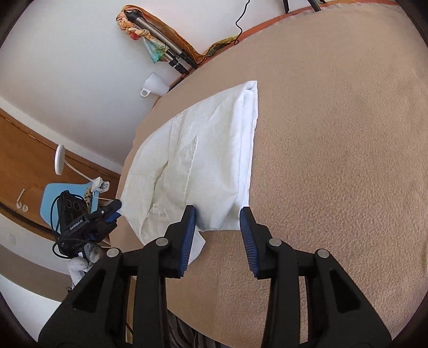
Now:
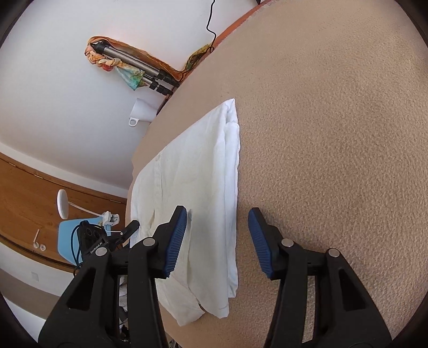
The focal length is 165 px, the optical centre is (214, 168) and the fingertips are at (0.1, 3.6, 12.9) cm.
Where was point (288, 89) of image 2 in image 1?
[306, 85]
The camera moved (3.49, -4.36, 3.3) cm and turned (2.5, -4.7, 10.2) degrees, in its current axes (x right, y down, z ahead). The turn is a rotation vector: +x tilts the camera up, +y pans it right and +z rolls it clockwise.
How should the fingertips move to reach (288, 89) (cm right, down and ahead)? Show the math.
Match in image 1: (306, 85)
Lens distortion: too large to triangulate
Depth ≈ 12.2 cm
Right of the camera ≈ 6.5 cm
Down from the camera ≈ -7.0 cm
Offset = (right, down, depth) - fingertips = (6.5, -7.0, 12.2) - (0.1, 3.6, 12.9) = (6.4, -10.6, -0.7) cm
Between the fingers? no
